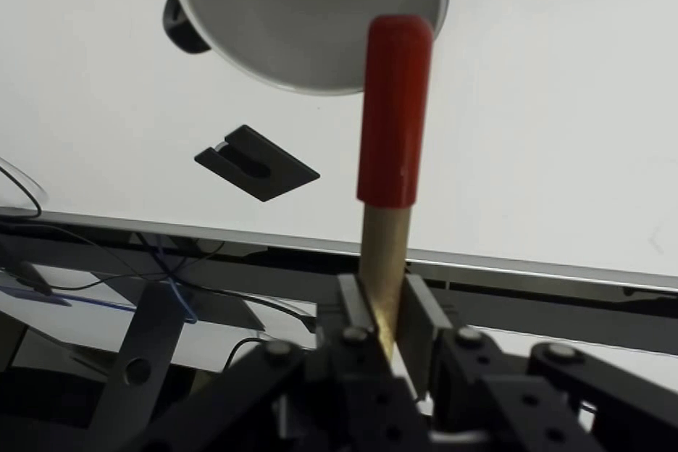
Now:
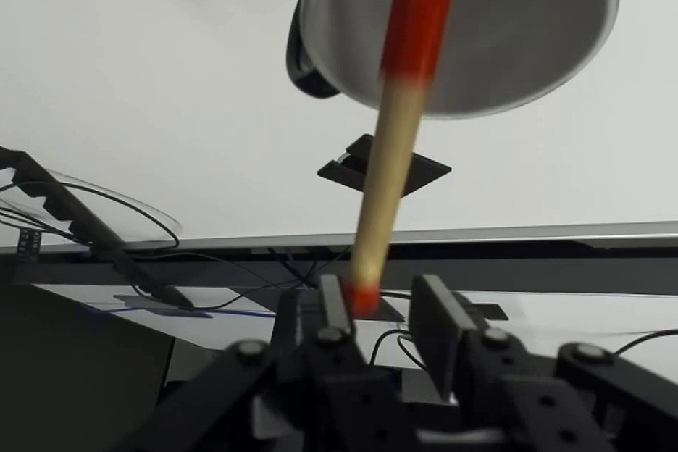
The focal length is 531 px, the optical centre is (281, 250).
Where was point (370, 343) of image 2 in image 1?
[228, 349]
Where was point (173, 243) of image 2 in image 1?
[35, 212]
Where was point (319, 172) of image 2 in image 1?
[197, 158]
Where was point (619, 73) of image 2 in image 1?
[468, 109]
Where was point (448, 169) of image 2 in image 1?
[317, 175]
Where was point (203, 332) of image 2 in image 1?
[58, 322]
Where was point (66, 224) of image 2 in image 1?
out of view
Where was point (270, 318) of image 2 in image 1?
[129, 312]
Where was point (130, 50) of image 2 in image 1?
out of view
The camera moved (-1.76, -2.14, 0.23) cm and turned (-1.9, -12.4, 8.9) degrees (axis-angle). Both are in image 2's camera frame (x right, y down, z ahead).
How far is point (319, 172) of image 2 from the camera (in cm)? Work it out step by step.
In image 1: (197, 158)
Lens distortion: small
With the camera's turn undone = (197, 158) rotated by (1.9, 12.4, -8.9) degrees = (298, 146)
Shift in y = 146 - 172 = -26 px
Pixels from centre = 146 - 250 = -104 px
Depth = (focal length * move down - pixels from centre * move ahead) / shift = (531 * (-2.14) - (-104) * 0.23) / (-26) = (-1136.34 - (-23.92)) / (-26) = -1112.42 / (-26) = 42.8 cm
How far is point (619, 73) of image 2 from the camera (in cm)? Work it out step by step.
In image 1: (468, 109)
Lens distortion: small
With the camera's turn undone = (468, 109) rotated by (1.9, 12.4, -8.9) degrees = (583, 34)
Shift in y = 34 - 73 = -39 px
Pixels from centre = 34 - 250 = -216 px
Depth = (focal length * move down - pixels from centre * move ahead) / shift = (531 * (-2.14) - (-216) * 0.23) / (-39) = (-1136.34 - (-49.68)) / (-39) = -1086.66 / (-39) = 27.9 cm
